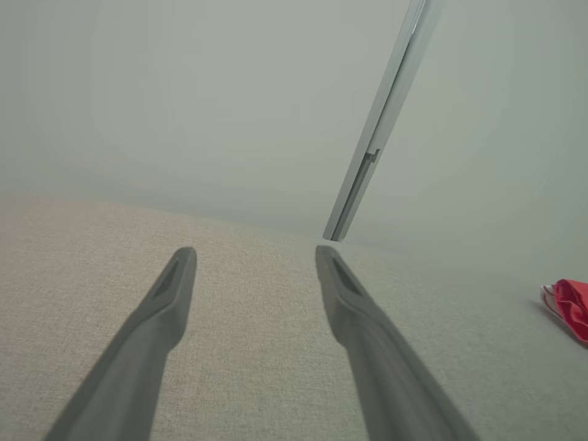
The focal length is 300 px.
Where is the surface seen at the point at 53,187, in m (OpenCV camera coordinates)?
(-0.552, -0.078, 0.629)

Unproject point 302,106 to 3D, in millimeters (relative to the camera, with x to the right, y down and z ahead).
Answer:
(16, -251, 680)

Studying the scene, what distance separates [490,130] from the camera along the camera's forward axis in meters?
0.796

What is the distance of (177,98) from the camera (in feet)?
2.028

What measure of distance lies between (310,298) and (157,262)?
17.0 centimetres

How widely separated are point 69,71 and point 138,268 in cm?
52.2

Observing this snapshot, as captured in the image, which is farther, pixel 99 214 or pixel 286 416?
pixel 99 214

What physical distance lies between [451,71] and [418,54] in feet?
0.304

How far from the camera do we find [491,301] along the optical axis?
465 millimetres

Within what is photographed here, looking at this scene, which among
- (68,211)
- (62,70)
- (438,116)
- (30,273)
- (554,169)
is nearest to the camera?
(30,273)

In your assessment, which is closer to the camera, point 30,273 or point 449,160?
point 30,273

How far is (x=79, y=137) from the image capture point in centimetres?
60.3

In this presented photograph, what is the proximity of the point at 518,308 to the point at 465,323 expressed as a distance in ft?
0.535

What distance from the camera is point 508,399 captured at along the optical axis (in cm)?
28.1

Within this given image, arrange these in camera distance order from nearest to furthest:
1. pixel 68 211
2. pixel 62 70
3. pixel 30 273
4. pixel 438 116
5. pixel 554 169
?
pixel 30 273 → pixel 68 211 → pixel 62 70 → pixel 438 116 → pixel 554 169

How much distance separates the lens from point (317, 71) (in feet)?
2.160

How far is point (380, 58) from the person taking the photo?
674mm

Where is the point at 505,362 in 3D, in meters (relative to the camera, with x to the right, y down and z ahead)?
(0.223, 0.152, 0.329)

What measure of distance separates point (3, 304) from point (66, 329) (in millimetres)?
59

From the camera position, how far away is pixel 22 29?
0.507 meters

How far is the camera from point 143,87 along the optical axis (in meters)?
0.595

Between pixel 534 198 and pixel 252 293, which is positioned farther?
pixel 534 198

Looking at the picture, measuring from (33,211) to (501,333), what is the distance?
60.1 centimetres
